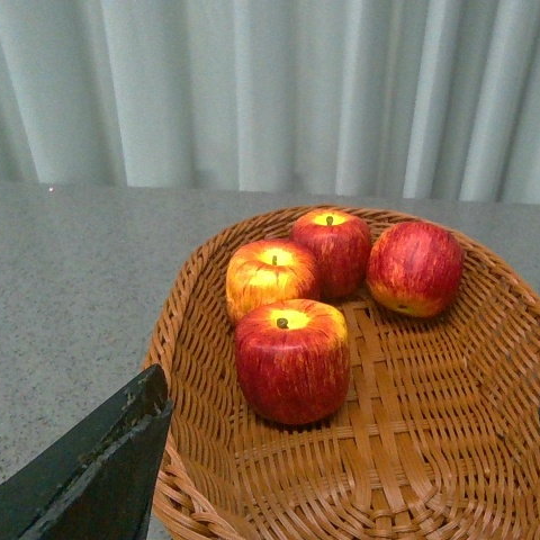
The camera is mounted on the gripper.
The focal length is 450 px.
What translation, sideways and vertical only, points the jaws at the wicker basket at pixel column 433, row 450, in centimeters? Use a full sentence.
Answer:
The end effector points straight at the wicker basket at pixel column 433, row 450 after shifting 6 centimetres right and 14 centimetres down.
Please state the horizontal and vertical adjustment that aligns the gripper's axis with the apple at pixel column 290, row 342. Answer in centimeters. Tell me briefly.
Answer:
The gripper should go 2 centimetres left and 8 centimetres down.
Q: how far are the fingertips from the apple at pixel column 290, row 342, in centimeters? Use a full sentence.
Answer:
Distance from the claw tips to the apple at pixel column 290, row 342 is estimated at 14 centimetres.
